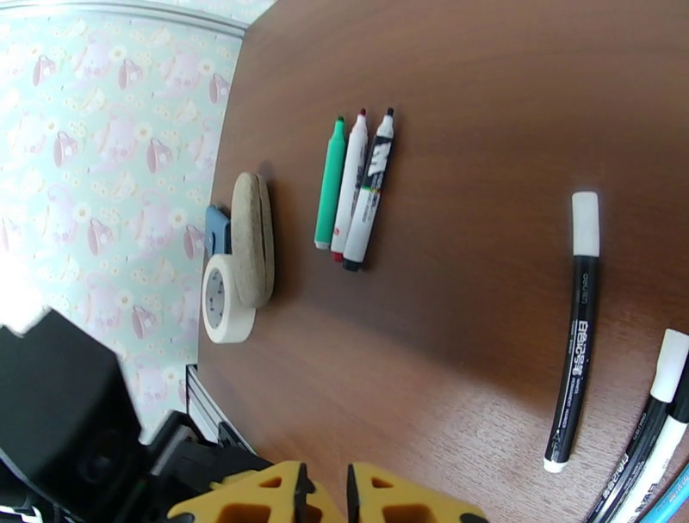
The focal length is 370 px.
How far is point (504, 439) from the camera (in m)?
0.186
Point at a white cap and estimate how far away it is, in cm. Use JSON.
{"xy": [585, 202], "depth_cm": 14.0}
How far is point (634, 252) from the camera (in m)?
0.129
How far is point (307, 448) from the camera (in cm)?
35.0
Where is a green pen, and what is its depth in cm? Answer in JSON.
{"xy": [336, 144], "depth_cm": 30.0}
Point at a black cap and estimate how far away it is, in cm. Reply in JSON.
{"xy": [352, 266], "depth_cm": 28.1}
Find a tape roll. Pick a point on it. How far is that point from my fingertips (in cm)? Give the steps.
Where the fingertips would meet: at (343, 469), depth: about 9.0 cm
Tape roll: at (228, 318), depth: about 42.4 cm
Ahead = object depth - fingertip depth = 42.4 - 9.0 = 33.4 cm
Right of the fingertips: about -13.0 cm
Down from the fingertips: about -1.3 cm
Distance = sqrt(ahead^2 + right^2 + down^2) = sqrt(33.4^2 + (-13.0)^2 + (-1.3)^2) = 35.9 cm
